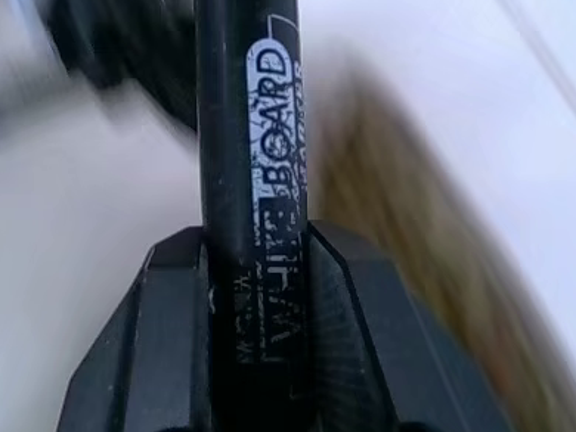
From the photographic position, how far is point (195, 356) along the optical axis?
64 mm

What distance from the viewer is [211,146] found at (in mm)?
93

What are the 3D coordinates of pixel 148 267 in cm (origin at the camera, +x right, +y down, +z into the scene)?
(-1.9, 0.7, 7.7)

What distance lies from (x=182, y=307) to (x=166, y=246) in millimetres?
19

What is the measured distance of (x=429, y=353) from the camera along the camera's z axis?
2.62 inches

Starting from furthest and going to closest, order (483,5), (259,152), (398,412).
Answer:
1. (483,5)
2. (259,152)
3. (398,412)

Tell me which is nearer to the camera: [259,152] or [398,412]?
[398,412]

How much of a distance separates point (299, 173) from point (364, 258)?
0.065 feet

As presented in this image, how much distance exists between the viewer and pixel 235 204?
8.8 centimetres

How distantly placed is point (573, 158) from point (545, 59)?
7.3cm

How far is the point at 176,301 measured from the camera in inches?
2.76

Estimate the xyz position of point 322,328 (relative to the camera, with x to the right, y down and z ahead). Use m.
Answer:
(0.005, 0.016, 0.085)

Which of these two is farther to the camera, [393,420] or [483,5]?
[483,5]

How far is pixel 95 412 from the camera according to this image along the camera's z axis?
0.060m

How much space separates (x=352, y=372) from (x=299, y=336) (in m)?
0.018

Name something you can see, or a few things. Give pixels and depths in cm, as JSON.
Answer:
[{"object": "black marker", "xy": [248, 108], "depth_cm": 8.9}]

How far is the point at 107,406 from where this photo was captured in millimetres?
60

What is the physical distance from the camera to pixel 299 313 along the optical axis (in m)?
0.087
